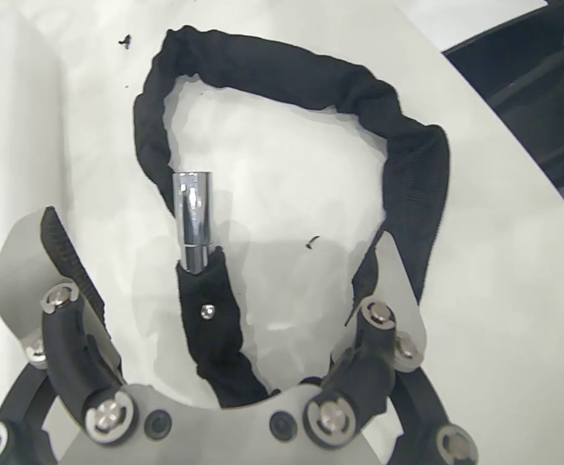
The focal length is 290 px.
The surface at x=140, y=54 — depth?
8.2 inches

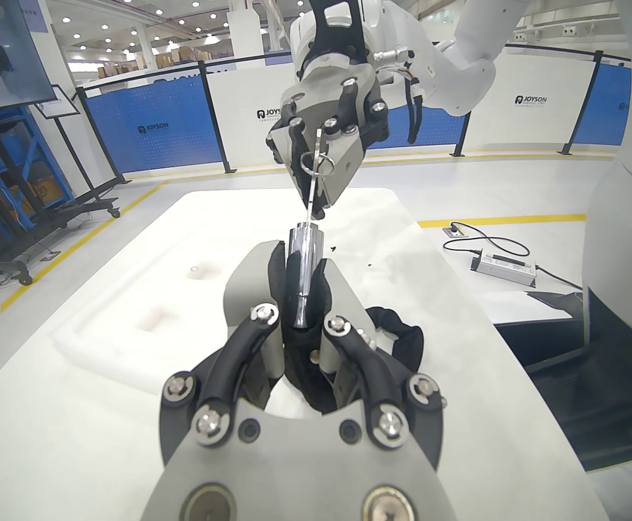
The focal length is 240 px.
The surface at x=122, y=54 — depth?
133.8 inches

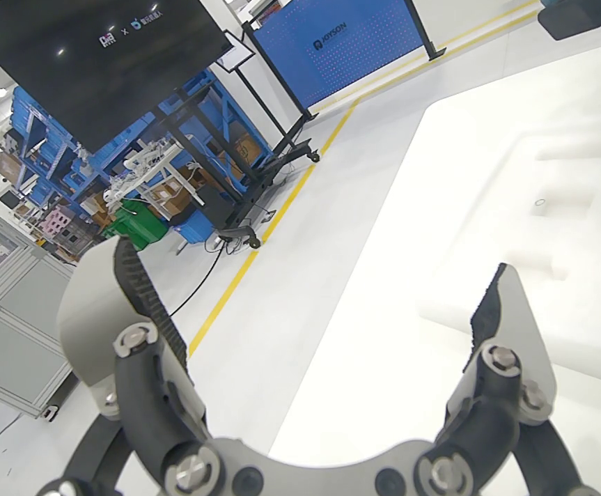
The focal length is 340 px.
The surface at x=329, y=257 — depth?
68.3 inches

